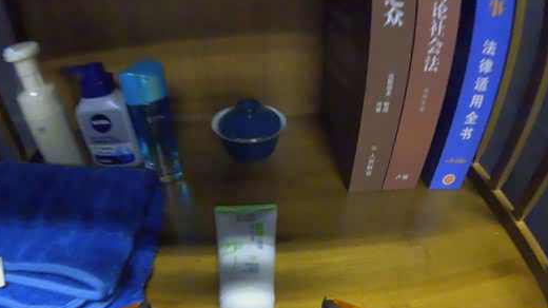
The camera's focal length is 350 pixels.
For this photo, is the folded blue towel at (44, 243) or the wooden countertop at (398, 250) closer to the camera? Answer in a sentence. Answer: It's the folded blue towel.
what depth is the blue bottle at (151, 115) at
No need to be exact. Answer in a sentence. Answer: The blue bottle at (151, 115) sits about 29 centimetres away.
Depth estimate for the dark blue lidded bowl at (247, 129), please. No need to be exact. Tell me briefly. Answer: Close to 34 centimetres.
